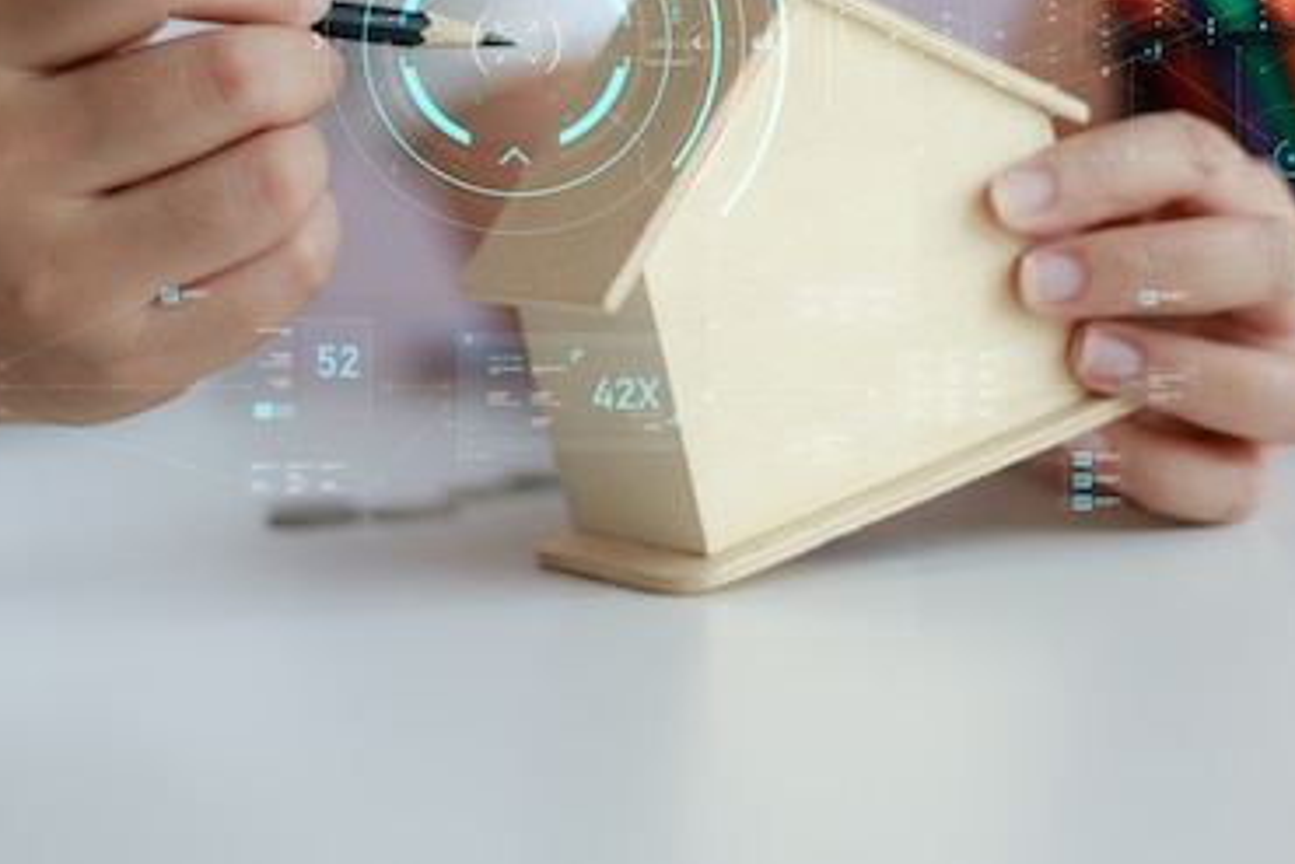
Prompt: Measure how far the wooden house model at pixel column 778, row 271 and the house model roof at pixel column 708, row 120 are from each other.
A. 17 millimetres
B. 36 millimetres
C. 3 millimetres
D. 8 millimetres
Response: B

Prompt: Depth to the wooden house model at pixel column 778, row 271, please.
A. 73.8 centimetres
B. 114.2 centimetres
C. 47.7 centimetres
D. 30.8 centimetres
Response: A

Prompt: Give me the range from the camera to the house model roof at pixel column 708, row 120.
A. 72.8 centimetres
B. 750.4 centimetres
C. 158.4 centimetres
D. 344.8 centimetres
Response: A

